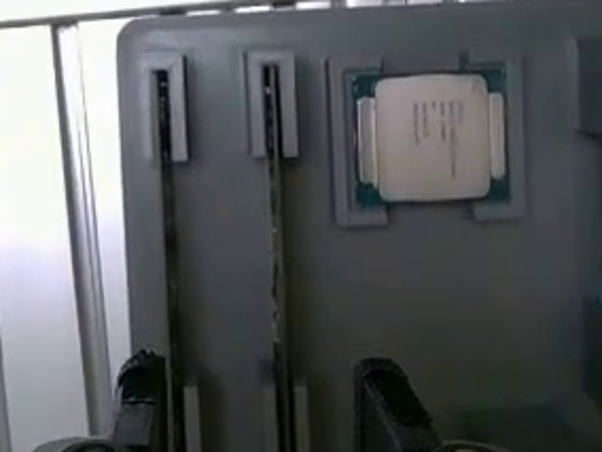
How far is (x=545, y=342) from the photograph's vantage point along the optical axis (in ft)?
1.034

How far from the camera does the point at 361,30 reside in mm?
290

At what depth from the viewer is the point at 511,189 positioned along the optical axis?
295 mm

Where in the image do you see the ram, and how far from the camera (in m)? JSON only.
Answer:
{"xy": [278, 249], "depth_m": 0.292}

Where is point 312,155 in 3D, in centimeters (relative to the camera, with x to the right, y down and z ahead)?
(0.4, -2.5, 29.3)

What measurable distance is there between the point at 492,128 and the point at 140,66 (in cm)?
11.9

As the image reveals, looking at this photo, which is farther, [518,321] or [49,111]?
[518,321]

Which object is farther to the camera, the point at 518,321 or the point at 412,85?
the point at 518,321

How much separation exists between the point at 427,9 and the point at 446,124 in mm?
42

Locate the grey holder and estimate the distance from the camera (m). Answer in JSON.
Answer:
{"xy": [524, 332], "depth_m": 0.314}

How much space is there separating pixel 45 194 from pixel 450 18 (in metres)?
0.157

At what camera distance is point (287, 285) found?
0.300m

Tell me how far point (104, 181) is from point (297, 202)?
6.9 cm

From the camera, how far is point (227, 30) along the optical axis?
0.285m

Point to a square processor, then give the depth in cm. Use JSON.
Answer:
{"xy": [425, 136], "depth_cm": 28.5}

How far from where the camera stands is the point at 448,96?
0.932 feet

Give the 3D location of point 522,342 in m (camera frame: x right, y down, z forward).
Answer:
(0.077, 0.040, 0.314)

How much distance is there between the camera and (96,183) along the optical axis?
0.296 metres

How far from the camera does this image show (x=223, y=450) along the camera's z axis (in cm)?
30.5
